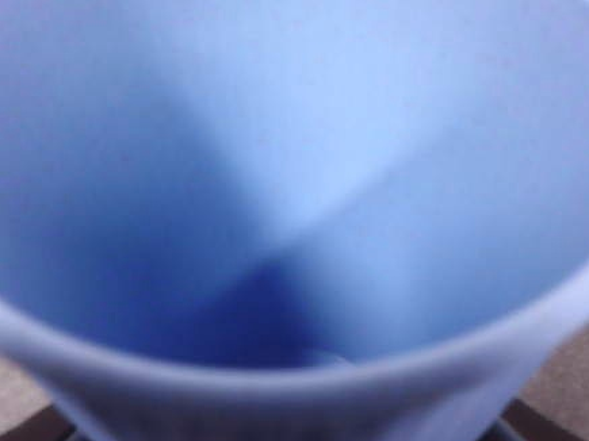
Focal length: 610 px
Input: Estimate how far from the lens the point at (236, 169) is. (in centimeters) No need to be exact. Answer in JSON.
Output: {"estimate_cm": 12}
Input: Report the depth value at the point at (115, 250). (in centimeters) No need to be exact. Answer in JSON.
Output: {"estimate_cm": 10}
Input: Depth comparison between the point at (243, 242) and the point at (156, 0): which is farther? Answer in JSON.
Output: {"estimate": "point at (243, 242)"}
